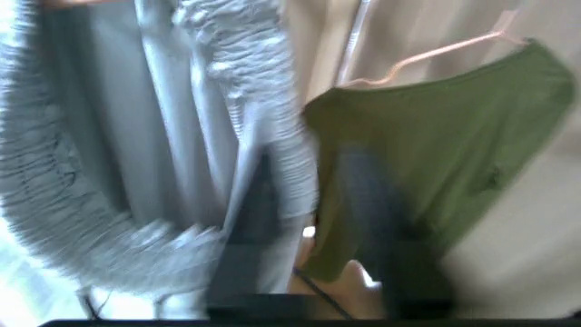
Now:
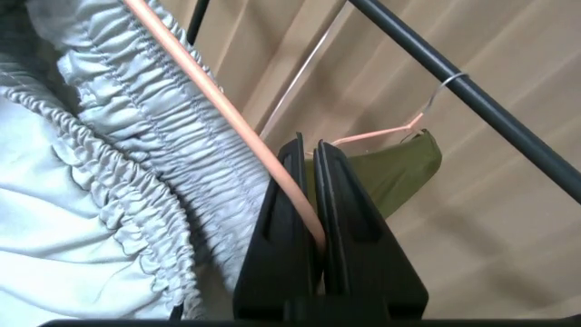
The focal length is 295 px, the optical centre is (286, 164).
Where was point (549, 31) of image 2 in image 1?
out of view
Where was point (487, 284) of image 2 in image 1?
out of view
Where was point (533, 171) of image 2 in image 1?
out of view
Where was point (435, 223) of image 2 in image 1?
[563, 156]
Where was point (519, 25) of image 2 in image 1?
out of view
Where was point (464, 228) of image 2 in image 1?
out of view
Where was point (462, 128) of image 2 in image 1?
[576, 26]
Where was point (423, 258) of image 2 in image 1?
[556, 201]
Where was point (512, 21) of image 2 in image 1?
out of view
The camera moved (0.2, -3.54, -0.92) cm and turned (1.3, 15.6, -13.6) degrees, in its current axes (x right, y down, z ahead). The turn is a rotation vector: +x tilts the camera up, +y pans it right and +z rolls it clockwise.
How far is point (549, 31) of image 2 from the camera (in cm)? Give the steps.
In image 1: out of view, so can't triangulate
Estimated depth: about 42.5 cm
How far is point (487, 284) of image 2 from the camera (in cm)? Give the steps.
In image 1: out of view, so can't triangulate
Estimated depth: about 69.9 cm
